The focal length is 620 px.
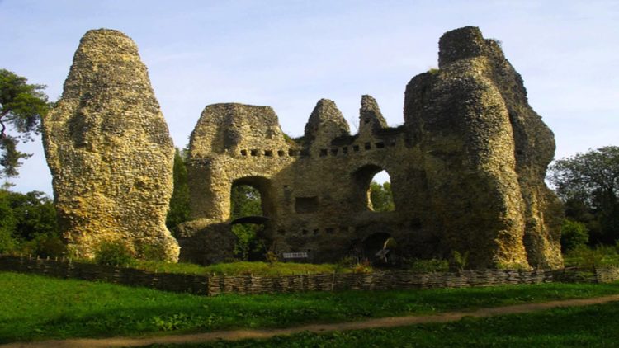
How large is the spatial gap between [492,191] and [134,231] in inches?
527

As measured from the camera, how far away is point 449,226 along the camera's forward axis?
25.0m

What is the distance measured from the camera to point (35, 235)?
106 feet

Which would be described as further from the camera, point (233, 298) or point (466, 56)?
point (466, 56)

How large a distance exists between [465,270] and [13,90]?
25.8 metres

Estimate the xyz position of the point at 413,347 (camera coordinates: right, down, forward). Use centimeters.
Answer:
(168, 282, 1009)

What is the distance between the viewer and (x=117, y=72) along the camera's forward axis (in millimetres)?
23594

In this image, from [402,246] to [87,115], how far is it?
578 inches

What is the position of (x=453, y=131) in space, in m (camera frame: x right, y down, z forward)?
(5.94, -1.75, 25.64)

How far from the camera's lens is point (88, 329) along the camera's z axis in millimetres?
12086

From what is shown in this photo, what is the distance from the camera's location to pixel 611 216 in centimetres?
4231

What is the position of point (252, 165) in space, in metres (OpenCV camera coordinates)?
(-2.80, -0.43, 30.80)

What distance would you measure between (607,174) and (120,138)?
133ft

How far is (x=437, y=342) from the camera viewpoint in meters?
10.5

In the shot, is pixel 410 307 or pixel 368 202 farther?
pixel 368 202

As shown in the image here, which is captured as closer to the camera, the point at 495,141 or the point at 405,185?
the point at 495,141

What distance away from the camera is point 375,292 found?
57.1 feet

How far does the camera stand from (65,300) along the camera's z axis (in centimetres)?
1519

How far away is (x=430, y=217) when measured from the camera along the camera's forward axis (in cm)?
2769

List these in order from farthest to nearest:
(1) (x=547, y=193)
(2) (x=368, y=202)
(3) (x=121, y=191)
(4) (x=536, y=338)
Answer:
(2) (x=368, y=202) > (1) (x=547, y=193) > (3) (x=121, y=191) > (4) (x=536, y=338)

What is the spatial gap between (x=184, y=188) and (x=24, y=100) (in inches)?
554

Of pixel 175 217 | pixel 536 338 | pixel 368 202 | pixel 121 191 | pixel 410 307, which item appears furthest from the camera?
pixel 175 217

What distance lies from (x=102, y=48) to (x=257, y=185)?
37.9ft
